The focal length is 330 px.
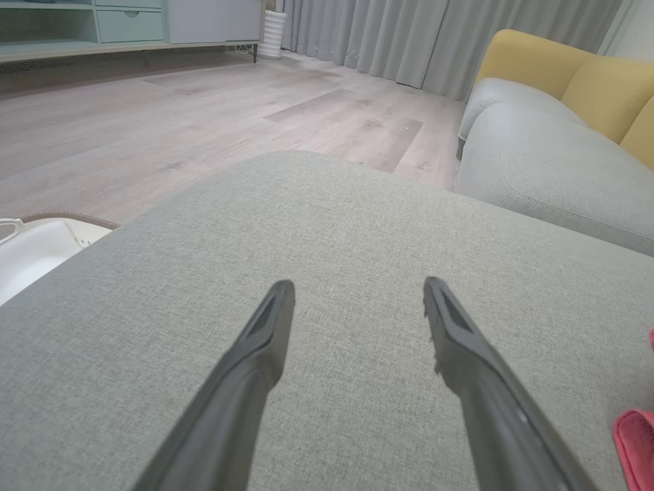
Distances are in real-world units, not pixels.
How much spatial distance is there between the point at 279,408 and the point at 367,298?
0.101 m

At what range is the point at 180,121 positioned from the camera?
4.911 ft

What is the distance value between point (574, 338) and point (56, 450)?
13.02 inches

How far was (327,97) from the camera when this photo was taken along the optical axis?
234.8cm

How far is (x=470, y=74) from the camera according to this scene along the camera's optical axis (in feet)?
10.755

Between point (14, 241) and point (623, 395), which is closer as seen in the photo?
point (623, 395)

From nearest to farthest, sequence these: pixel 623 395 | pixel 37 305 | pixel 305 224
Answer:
pixel 623 395 → pixel 37 305 → pixel 305 224

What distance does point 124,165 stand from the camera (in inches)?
43.83

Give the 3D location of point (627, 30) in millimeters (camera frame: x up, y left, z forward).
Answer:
(1674, -2307, 2320)

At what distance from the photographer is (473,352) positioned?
0.229 feet

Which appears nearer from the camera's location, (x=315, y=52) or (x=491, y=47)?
(x=491, y=47)

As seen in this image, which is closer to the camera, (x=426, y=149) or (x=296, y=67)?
(x=426, y=149)

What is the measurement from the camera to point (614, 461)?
0.547 ft

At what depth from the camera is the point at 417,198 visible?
16.16 inches

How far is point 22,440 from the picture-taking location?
164mm

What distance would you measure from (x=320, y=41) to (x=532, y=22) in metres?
2.091

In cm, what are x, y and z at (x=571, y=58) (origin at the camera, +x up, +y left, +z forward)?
(132.2, -171.0, 218.5)

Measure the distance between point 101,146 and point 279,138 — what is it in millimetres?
667

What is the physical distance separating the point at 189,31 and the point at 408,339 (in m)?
2.470

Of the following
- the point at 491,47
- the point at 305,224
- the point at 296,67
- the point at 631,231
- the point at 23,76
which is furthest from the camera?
the point at 296,67

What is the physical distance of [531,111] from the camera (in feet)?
4.130

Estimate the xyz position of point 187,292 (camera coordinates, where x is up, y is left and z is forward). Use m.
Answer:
(-0.033, 0.096, 0.238)

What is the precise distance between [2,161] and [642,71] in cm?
246.2
